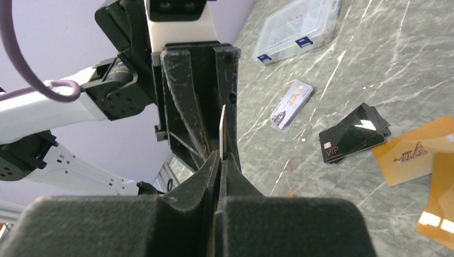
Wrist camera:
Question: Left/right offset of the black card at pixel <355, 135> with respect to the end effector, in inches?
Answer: 7.0 inches right

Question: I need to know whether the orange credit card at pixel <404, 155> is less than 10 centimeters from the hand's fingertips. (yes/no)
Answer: no

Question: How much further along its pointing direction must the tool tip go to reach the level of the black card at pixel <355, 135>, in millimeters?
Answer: about 119 millimeters

